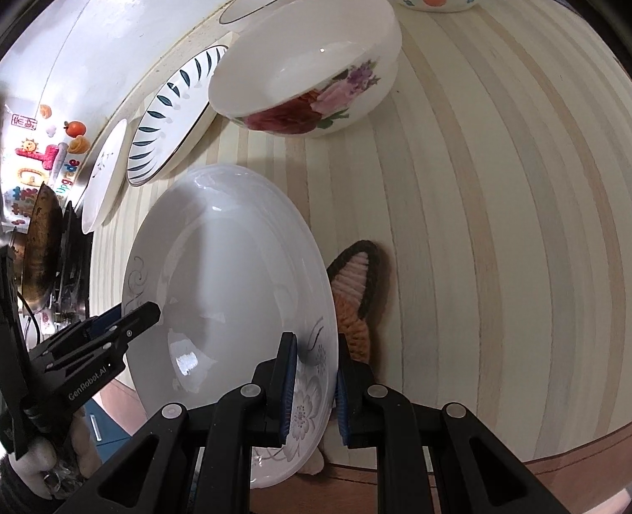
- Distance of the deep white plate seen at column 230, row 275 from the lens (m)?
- Roughly 0.159 meters from the viewpoint.
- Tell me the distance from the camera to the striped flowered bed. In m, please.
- I can't tell, because I don't see any striped flowered bed.
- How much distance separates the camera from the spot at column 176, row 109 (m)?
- The depth is 0.258 meters.
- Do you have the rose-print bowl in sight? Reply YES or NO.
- YES
